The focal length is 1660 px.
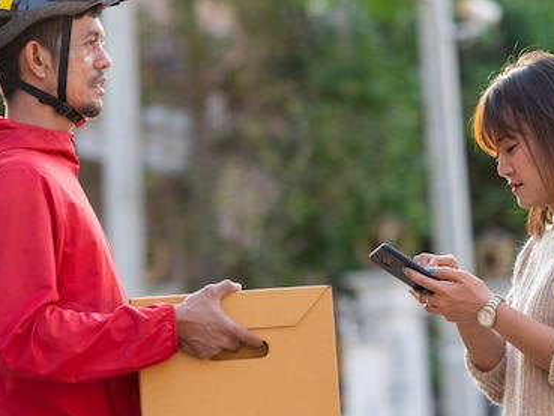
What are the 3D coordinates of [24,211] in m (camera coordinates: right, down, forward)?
(-0.50, 0.01, 3.26)

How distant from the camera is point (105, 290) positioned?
11.2 feet

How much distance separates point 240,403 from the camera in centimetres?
339

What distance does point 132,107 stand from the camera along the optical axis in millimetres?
11255

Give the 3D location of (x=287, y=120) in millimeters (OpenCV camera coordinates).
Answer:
(107, -885, 16863)

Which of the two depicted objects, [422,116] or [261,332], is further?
[422,116]

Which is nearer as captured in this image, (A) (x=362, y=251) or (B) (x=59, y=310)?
(B) (x=59, y=310)

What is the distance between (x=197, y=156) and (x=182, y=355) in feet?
41.6

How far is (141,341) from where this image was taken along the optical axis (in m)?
3.29

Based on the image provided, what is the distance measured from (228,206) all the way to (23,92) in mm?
12715

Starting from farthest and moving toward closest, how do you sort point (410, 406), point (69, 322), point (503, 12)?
point (503, 12) → point (410, 406) → point (69, 322)

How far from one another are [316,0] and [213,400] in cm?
1331

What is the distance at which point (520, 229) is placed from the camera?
20068 mm

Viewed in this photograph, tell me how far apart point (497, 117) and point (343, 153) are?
485 inches

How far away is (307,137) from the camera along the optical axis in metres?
16.3

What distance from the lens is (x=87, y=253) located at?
134 inches

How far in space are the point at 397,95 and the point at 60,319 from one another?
543 inches

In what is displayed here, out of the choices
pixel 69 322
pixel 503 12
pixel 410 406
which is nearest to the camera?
pixel 69 322

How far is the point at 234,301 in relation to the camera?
340cm

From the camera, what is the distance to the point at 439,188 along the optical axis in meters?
13.6

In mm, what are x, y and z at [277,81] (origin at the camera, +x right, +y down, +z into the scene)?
(0, -1275, 16777)

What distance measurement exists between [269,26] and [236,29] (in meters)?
0.34
